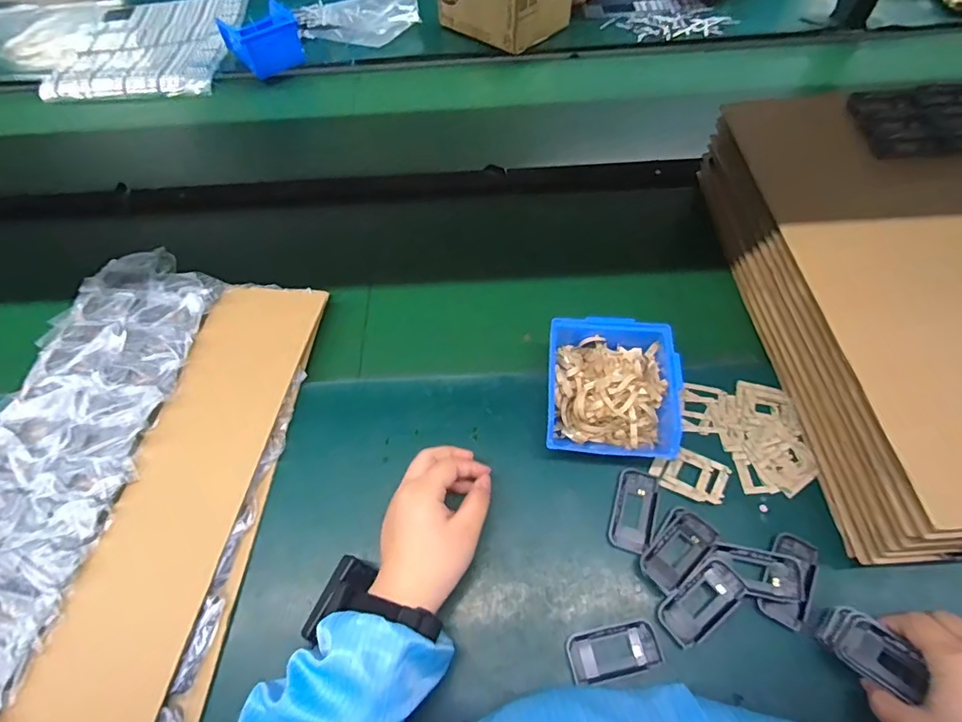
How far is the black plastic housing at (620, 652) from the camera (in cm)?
42.4
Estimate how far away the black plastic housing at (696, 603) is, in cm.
43.1
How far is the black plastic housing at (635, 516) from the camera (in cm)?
47.8
